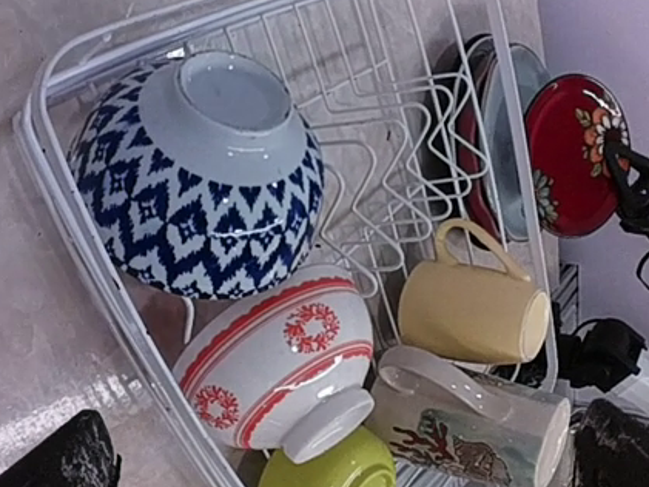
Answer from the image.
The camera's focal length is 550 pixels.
**Question:** Left or right in the image: which way should the upturned blue zigzag bowl located at (199, 179) be moved to line up with the gripper?
**Answer:** right

**Question:** Versus the upturned blue zigzag bowl located at (199, 179), is the yellow cup closer or farther in camera depth?
**Answer:** farther

**Question:** The upturned blue zigzag bowl located at (199, 179) is the destination. Which way should the yellow cup be pushed: left or right?
**Answer:** left

**Question:** Looking from the yellow cup in the image, is the upturned blue zigzag bowl located at (199, 179) up or down?
**Answer:** up

